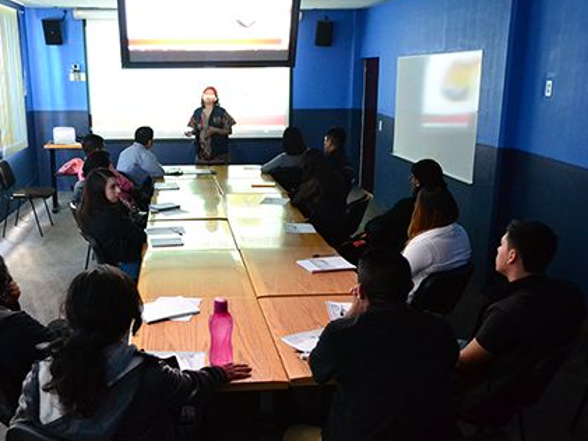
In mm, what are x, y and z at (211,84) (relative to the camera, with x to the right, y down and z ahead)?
(-1224, -2014, 9838)

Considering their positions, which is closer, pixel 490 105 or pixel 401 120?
pixel 490 105

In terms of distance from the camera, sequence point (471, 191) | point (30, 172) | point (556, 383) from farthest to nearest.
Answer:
1. point (30, 172)
2. point (471, 191)
3. point (556, 383)

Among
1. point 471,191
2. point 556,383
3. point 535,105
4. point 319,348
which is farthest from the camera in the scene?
point 471,191

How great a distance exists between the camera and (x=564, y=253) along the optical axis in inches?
186

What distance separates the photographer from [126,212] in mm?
4942

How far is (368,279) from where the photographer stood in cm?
205

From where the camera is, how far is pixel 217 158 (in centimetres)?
856

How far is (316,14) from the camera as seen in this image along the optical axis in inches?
388

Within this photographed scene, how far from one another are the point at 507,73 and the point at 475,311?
1909 millimetres

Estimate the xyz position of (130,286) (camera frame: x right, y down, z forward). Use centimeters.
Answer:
(-48, 19, 192)

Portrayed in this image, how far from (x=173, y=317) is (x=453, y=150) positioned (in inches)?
176

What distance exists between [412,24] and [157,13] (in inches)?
147

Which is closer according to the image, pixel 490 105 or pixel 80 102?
pixel 490 105

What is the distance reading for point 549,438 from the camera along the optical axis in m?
3.35

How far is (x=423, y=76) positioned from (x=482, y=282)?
2.68 metres

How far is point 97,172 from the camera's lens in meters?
4.26

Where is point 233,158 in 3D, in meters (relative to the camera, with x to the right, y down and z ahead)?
(-0.92, -0.95, 10.18)

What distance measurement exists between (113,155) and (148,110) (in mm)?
857

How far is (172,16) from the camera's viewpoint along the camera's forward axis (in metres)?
5.01

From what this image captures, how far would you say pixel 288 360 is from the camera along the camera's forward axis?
8.09 ft

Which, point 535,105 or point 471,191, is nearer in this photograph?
point 535,105

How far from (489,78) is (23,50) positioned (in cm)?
661
